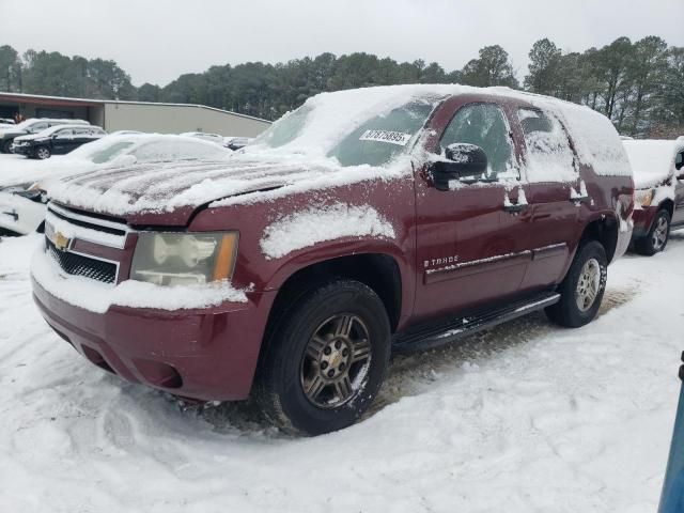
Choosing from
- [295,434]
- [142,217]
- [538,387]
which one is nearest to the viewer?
[142,217]

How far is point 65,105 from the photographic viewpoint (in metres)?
44.9

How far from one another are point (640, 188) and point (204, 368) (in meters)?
8.02

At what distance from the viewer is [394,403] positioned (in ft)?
10.7

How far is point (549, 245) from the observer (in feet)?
13.6

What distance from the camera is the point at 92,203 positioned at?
8.65 ft

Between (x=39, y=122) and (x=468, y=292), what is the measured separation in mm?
29209

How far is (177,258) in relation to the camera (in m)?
2.40

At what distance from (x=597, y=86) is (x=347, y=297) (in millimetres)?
64036

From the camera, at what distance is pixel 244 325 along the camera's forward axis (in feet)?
7.98

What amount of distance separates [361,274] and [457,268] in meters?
0.66

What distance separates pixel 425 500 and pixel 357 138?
6.67ft

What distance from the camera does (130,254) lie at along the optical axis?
2.43m

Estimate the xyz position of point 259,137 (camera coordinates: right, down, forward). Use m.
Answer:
(-0.65, -0.94, 4.44)

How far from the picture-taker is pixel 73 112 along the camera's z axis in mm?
46156

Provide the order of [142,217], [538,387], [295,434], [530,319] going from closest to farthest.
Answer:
[142,217] < [295,434] < [538,387] < [530,319]

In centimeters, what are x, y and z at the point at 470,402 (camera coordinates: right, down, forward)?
(76, 86, 332)

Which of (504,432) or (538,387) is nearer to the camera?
(504,432)

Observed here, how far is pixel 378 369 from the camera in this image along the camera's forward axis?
3.08 metres

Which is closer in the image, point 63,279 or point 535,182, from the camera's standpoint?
point 63,279

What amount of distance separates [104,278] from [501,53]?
52369mm

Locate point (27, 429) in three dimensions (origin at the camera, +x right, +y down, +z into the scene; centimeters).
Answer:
(-157, 86, 280)
